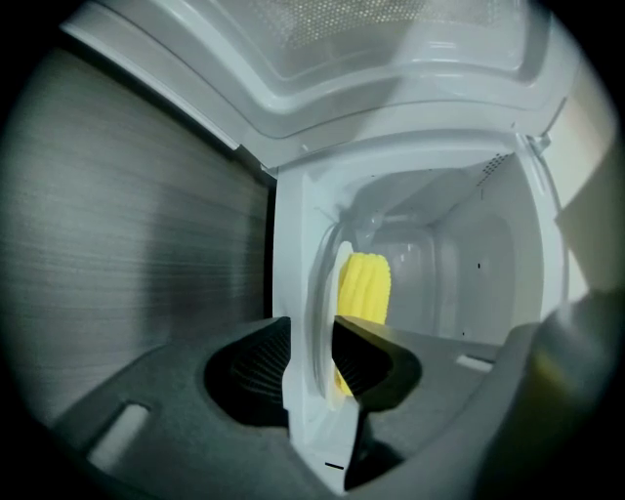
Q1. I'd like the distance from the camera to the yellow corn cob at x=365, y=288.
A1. 4.9 inches

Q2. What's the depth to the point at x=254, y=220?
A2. 4.9 inches

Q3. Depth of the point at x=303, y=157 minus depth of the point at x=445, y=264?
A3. -4.6 inches

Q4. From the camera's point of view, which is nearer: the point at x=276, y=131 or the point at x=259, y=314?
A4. The point at x=276, y=131

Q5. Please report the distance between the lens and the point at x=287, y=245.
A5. 4.5 inches

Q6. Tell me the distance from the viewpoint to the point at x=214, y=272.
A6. 3.6 inches

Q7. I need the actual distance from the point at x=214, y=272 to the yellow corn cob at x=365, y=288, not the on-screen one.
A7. 4.8 inches

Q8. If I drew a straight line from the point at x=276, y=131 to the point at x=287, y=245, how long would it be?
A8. 3.3 inches

